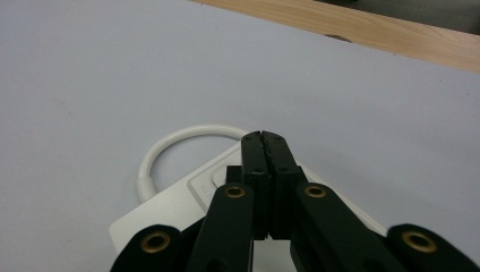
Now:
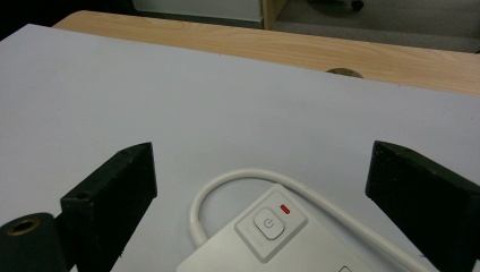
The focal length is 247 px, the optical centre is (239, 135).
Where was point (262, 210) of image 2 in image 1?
[221, 167]
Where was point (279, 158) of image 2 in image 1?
[252, 117]
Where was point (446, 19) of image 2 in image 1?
[441, 19]
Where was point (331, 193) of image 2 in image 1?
[306, 159]
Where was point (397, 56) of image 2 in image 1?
[395, 29]
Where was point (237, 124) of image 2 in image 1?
[210, 77]
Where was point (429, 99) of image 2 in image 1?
[424, 71]
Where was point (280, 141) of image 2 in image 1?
[256, 99]
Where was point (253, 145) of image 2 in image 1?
[225, 101]
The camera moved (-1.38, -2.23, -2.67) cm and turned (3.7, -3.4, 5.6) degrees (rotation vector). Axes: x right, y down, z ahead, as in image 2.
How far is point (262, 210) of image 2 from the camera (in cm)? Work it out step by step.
In image 1: (221, 167)
Lens distortion: small
Corrected for the turn = (221, 167) rotated by (-3.7, 3.4, -5.6) degrees = (240, 184)
Parallax in y = 184 − 210 = -26 px
Pixels from centre = 184 − 135 = 49 px
Depth = (focal length × move down − pixels from centre × move ahead) ÷ parallax = (247 × (-2.23) − 49 × (-2.67)) ÷ (-26) = (-550.81 − (-130.83)) ÷ (-26) = -419.98 ÷ (-26) = 16.2 cm
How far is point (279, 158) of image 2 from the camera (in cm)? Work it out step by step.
In image 1: (252, 117)
Lens distortion: small
Corrected for the turn = (252, 117) rotated by (-3.7, 3.4, -5.6) degrees = (266, 131)
Parallax in y = 131 − 158 = -27 px
Pixels from centre = 131 − 135 = -4 px
Depth = (focal length × move down − pixels from centre × move ahead) ÷ parallax = (247 × (-2.23) − (-4) × (-2.67)) ÷ (-27) = (-550.81 − 10.68) ÷ (-27) = -561.49 ÷ (-27) = 20.8 cm
